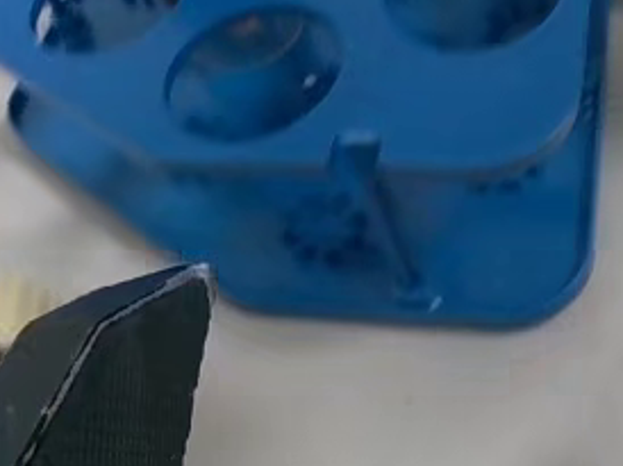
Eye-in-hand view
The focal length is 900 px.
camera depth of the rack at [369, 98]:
13.1 centimetres
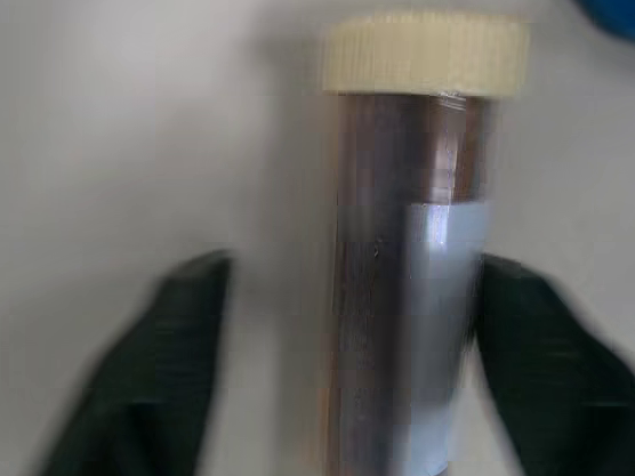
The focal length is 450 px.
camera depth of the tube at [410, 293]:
8.2 centimetres
